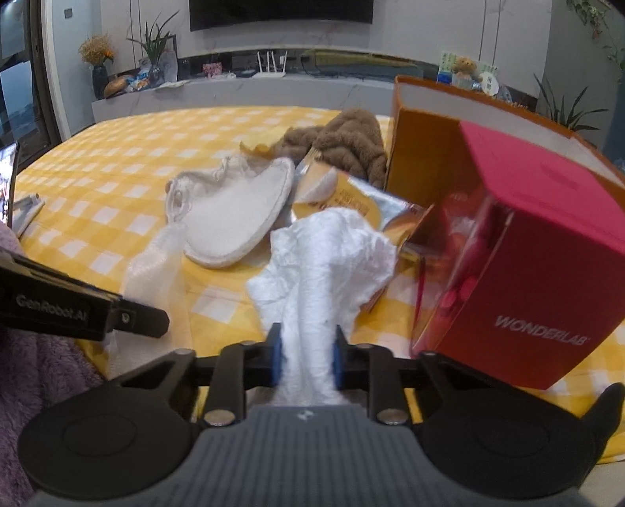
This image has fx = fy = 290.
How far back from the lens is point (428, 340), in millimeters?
I'd estimate 147 mm.

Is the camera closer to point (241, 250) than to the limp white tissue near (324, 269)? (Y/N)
N

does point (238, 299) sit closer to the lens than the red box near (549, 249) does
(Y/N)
N

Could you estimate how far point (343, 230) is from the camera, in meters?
0.130 m or so.

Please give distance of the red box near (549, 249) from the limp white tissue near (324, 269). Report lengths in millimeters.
Close to 92 mm.

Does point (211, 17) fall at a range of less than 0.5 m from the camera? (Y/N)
N

